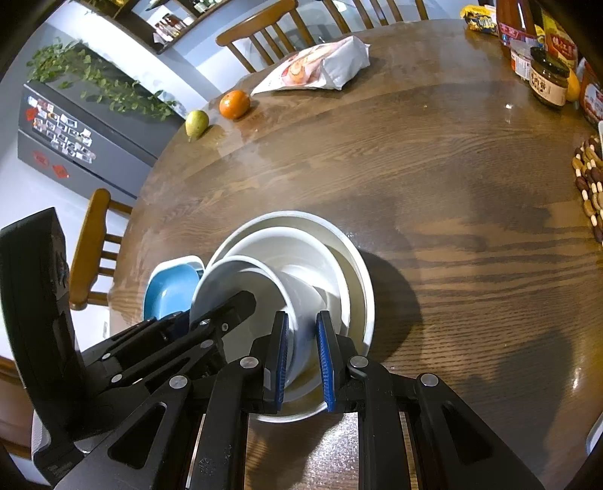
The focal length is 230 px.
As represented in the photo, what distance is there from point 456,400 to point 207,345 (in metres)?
0.104

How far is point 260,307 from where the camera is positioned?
163 millimetres

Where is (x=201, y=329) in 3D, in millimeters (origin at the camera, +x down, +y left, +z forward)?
(38, 53, 113)

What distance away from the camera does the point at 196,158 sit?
40.6 centimetres

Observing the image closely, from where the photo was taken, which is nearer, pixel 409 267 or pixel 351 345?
pixel 351 345

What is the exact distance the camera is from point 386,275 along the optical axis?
0.167 m

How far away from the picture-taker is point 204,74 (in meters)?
1.031

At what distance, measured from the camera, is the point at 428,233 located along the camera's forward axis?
6.30 inches

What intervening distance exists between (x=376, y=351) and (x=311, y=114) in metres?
0.296

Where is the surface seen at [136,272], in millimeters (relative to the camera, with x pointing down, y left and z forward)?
(29, 336, 393)

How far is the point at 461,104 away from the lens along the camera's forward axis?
0.170 metres

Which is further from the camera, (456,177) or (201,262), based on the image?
(201,262)

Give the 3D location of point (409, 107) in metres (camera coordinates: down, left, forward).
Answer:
(-0.170, -0.125, 0.202)

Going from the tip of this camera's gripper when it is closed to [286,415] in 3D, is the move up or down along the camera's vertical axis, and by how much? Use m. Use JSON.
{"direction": "down", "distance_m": 0.053}

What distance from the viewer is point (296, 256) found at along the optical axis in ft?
0.536

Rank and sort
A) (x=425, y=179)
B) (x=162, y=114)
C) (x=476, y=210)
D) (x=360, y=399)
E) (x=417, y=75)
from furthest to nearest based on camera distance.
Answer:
(x=162, y=114), (x=417, y=75), (x=425, y=179), (x=476, y=210), (x=360, y=399)

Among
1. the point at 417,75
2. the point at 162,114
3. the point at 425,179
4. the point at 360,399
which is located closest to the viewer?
the point at 360,399

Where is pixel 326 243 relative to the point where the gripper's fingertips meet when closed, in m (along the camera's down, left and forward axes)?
(-0.046, -0.016, 0.015)

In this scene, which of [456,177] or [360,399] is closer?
[360,399]

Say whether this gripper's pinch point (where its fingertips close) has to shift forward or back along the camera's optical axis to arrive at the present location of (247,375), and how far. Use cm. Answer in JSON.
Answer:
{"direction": "back", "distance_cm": 6.0}

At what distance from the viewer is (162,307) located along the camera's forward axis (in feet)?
0.901

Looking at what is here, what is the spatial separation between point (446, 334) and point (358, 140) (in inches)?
8.00

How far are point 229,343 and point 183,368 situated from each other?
0.068m

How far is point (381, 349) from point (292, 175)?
0.198m

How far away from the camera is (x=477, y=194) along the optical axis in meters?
0.145

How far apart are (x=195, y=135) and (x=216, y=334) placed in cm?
48.7

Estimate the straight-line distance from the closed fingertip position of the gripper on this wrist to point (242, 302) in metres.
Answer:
0.043
